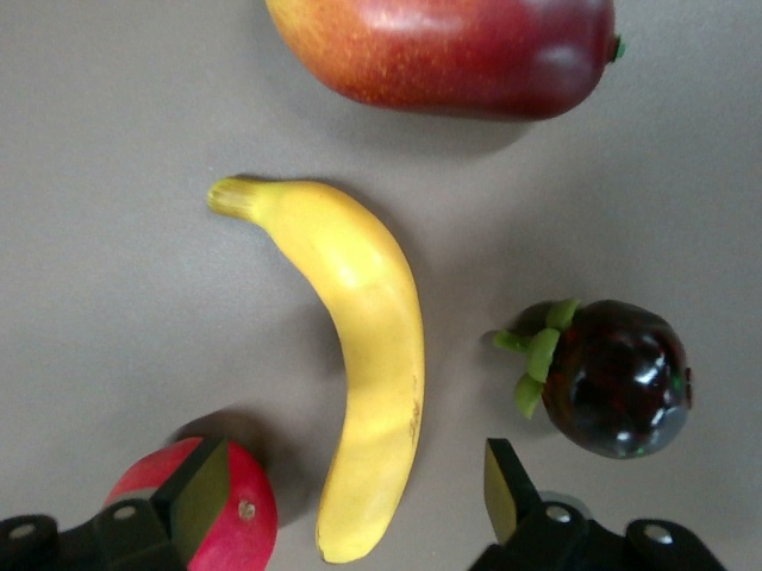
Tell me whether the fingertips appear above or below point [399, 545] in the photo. Above.
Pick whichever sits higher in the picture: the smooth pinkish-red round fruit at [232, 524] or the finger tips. The finger tips.
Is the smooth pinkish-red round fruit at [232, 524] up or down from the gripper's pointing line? Down.
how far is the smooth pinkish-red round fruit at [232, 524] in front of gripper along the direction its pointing Roughly 2.2 cm.
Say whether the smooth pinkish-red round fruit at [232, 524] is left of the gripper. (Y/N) Y.
